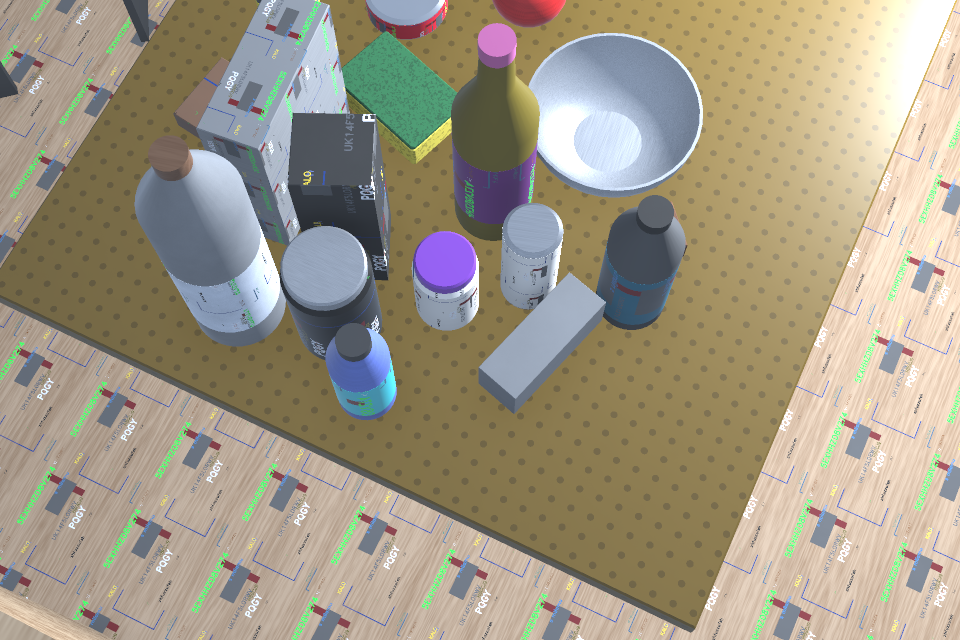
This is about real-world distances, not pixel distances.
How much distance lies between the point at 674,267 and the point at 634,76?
27.4 cm

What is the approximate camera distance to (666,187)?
1310mm

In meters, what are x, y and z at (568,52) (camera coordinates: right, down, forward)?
(0.087, -0.263, 1.298)

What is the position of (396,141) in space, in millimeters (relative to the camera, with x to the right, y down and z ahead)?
(-82, -176, 1304)

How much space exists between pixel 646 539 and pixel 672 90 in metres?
0.44

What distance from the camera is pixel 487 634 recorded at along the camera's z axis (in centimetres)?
197.2

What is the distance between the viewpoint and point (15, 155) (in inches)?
88.40

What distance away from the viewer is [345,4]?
1383 mm

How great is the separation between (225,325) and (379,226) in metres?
0.17

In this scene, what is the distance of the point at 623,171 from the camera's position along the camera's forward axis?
4.301ft

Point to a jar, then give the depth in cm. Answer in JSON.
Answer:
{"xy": [328, 285], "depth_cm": 111.4}

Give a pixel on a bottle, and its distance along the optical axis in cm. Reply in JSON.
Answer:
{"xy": [493, 138], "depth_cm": 110.5}

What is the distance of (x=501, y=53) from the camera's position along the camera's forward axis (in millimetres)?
1016

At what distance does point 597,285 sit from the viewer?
125.5 cm

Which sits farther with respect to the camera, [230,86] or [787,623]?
[787,623]

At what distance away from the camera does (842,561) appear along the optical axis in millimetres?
2010

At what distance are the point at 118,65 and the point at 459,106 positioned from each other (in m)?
1.37

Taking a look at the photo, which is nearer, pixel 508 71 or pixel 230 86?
pixel 508 71
